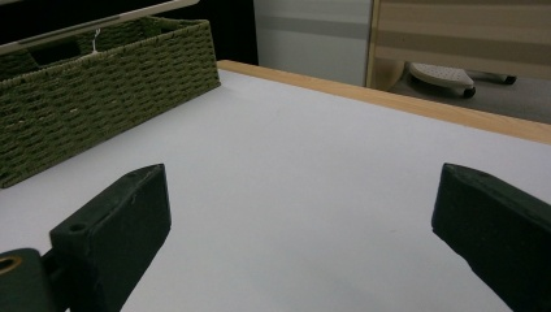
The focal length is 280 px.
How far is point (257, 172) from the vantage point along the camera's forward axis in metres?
0.34

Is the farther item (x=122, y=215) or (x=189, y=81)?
(x=189, y=81)

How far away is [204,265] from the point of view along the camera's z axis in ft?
0.80

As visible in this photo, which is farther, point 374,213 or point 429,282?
point 374,213

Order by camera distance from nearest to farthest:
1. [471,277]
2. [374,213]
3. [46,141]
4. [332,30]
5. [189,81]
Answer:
[471,277] < [374,213] < [46,141] < [189,81] < [332,30]

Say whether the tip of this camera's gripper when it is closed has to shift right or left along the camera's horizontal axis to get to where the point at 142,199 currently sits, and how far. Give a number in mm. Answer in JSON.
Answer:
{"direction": "left", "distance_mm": 46}

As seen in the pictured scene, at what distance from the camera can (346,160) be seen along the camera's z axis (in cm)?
34.3

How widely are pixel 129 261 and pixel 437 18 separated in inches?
59.27

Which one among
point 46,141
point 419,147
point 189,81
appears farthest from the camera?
point 189,81

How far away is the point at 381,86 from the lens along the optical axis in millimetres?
1680

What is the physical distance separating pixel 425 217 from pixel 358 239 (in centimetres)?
7.0

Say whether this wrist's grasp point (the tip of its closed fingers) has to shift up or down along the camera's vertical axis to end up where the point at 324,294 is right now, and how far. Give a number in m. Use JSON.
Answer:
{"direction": "down", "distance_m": 0.099}

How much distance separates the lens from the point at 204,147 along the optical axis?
0.39 meters

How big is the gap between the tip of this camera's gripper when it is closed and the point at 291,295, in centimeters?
14.4

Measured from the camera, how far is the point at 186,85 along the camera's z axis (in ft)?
1.67

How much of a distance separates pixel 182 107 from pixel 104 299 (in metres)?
0.48

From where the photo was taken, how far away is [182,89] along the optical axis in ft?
1.66

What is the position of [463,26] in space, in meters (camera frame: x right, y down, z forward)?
(0.790, -0.542, 1.176)

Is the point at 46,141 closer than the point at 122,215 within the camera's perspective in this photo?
No

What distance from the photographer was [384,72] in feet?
5.40

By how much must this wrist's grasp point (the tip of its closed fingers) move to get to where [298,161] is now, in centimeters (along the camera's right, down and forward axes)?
(2.0, 0.1, 23.6)

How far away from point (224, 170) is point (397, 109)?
0.28 m

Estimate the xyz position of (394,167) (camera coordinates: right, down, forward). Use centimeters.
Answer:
(13.7, 1.3, 32.5)

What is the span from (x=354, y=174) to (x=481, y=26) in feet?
4.06

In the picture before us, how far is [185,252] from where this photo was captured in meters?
0.26

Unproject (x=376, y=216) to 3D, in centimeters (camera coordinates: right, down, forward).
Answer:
(9.7, 5.8, 27.0)

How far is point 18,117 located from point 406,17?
1448 millimetres
